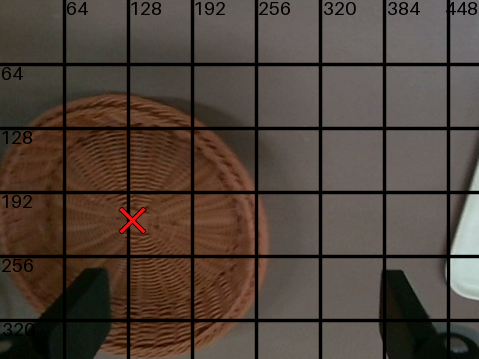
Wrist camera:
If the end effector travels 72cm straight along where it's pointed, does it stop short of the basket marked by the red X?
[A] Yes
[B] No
[B]

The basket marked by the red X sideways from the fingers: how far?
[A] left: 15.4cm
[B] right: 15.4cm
[A]

